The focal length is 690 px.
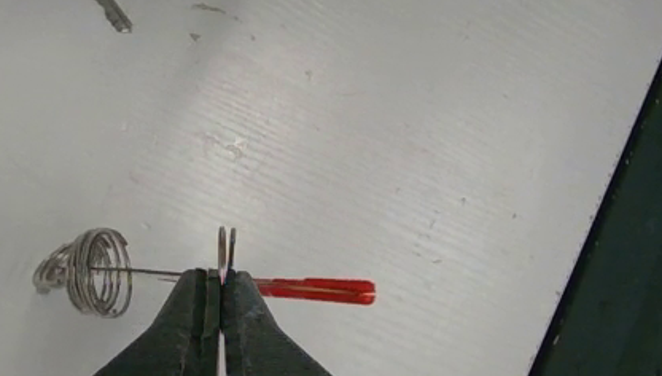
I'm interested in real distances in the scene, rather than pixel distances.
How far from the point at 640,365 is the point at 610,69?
16.0 centimetres

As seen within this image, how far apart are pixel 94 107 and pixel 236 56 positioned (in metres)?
0.076

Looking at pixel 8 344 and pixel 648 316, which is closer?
pixel 8 344

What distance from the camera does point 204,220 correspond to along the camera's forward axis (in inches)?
13.44

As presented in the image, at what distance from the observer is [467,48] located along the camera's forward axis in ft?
1.254

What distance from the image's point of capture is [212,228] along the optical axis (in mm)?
342

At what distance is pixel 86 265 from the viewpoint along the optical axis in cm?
32.5

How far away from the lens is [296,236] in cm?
35.2

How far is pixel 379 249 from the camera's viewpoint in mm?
362

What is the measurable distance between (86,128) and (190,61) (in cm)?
6.2

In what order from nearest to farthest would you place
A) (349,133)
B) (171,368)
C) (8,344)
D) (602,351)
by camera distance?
(171,368) < (8,344) < (349,133) < (602,351)

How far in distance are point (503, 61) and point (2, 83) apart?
0.261 metres

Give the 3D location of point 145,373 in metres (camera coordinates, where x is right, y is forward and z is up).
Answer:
(-0.024, 0.085, -0.024)

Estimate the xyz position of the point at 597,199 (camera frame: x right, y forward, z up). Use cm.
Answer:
(14.0, 39.3, -0.7)

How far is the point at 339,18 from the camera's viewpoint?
1.203 feet

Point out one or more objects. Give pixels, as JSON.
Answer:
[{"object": "metal ring", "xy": [225, 246]}, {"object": "red band", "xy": [315, 289]}]

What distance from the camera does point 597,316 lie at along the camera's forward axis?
15.29 inches

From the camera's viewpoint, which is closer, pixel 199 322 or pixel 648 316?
pixel 199 322
